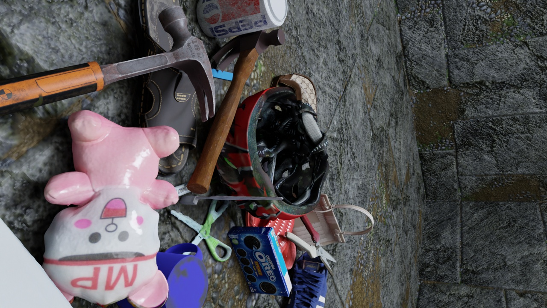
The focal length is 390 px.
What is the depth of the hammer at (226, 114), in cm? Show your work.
Edge pixels: (276, 29), (192, 192)
Real span parallel to the image plane ≈ 27.4 cm
Apparent span = √((276 − 192)² + (192 − 29)²) = 183 px
Distance from the camera = focal length × real span ÷ apparent span = 390 × 27.4 ÷ 183 = 58.4 cm
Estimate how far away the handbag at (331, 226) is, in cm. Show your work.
Edge pixels: (294, 221), (373, 221)
Real span parallel to the image plane ≈ 17.7 cm
Apparent span = 373 − 294 = 79 px
Distance from the camera = focal length × real span ÷ apparent span = 390 × 17.7 ÷ 79 = 87.4 cm
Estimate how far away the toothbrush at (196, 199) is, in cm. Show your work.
Edge pixels: (179, 200), (281, 200)
Real span parallel to the image plane ≈ 14.2 cm
Apparent span = 281 − 179 = 102 px
Distance from the camera = focal length × real span ÷ apparent span = 390 × 14.2 ÷ 102 = 54.3 cm
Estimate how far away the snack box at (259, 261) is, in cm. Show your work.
Edge pixels: (248, 226), (274, 294)
Real span parallel to the image plane ≈ 13.4 cm
Apparent span = √((274 − 248)² + (294 − 226)²) = 73 px
Distance from the camera = focal length × real span ÷ apparent span = 390 × 13.4 ÷ 73 = 71.6 cm
